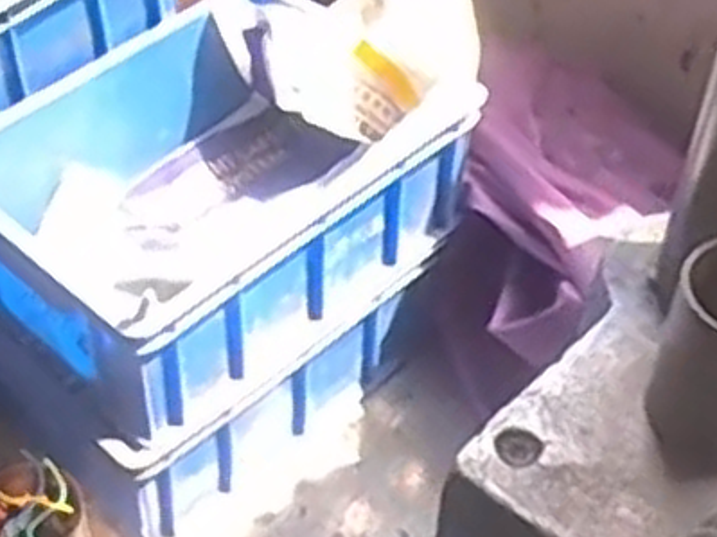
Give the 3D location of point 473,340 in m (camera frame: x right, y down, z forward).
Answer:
(0.107, 0.069, 1.212)

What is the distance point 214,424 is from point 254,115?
1.185 feet

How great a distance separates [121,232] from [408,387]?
32.8cm

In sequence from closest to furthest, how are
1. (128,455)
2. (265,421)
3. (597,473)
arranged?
(597,473) < (128,455) < (265,421)

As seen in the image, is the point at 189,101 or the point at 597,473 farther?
the point at 189,101

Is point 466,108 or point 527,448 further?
point 466,108

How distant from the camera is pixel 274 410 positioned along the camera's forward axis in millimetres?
1117

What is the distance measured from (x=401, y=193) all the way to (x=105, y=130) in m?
0.288

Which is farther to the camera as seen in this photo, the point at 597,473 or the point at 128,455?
the point at 128,455

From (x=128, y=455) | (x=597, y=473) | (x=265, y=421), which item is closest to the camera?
(x=597, y=473)

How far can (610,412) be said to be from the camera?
0.621 meters

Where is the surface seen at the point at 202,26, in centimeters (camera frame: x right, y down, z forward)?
(-14.7, -22.8, 113.8)

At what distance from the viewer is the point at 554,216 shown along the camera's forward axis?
41.25 inches

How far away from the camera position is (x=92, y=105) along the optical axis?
109.6 centimetres

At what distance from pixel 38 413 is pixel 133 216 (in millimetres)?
197

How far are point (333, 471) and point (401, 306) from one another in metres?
0.179

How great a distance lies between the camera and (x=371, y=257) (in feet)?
3.480

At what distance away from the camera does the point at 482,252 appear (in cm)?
120.1

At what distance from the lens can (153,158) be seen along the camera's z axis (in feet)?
3.875

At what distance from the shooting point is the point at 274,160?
1163 millimetres

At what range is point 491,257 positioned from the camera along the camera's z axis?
1.202m

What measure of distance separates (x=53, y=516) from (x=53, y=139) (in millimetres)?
348

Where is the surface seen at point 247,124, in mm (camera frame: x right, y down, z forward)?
(-112, -143, 1212)
